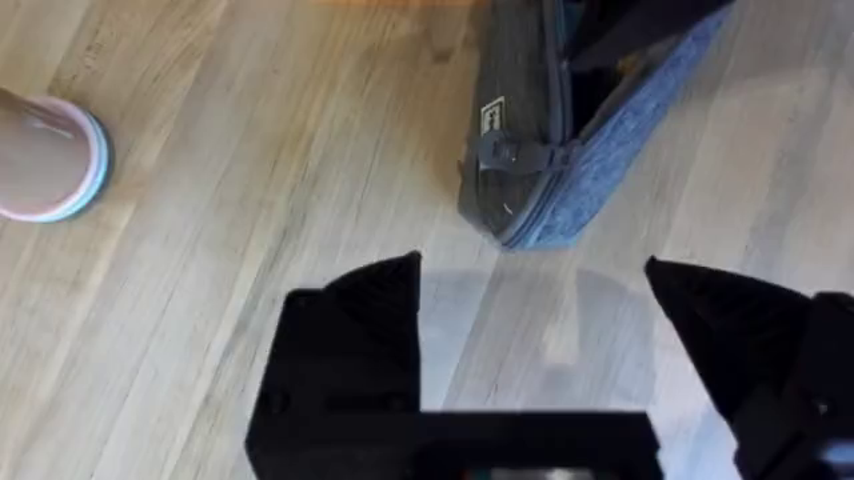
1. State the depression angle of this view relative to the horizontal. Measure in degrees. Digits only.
83
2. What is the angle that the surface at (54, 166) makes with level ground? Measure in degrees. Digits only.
87
